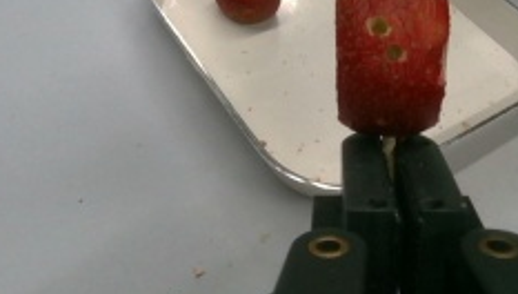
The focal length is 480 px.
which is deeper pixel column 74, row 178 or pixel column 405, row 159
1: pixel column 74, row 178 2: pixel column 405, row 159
1
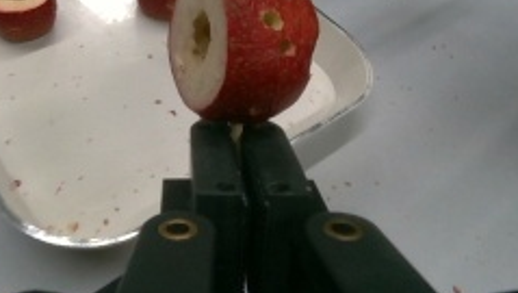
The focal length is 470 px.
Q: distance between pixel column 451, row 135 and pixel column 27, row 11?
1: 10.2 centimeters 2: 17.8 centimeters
2
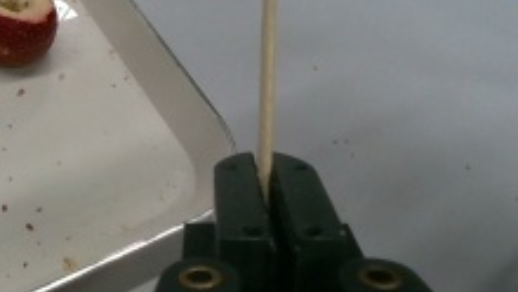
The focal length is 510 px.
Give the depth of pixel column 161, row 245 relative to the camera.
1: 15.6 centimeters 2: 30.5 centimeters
1
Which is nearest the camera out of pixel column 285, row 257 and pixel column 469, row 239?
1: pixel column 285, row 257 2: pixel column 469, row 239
1
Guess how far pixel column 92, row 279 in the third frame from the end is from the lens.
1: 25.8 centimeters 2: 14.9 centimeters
2
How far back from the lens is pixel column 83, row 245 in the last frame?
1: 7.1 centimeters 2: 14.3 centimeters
2
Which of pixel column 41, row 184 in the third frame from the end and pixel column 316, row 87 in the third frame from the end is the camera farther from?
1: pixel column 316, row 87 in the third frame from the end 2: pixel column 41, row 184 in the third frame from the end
1
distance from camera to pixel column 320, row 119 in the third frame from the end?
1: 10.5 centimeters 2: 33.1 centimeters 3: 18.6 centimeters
3
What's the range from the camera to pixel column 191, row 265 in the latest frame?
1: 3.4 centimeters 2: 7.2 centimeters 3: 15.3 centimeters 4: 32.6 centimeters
2
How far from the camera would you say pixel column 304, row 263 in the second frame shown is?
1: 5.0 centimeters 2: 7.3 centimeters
2
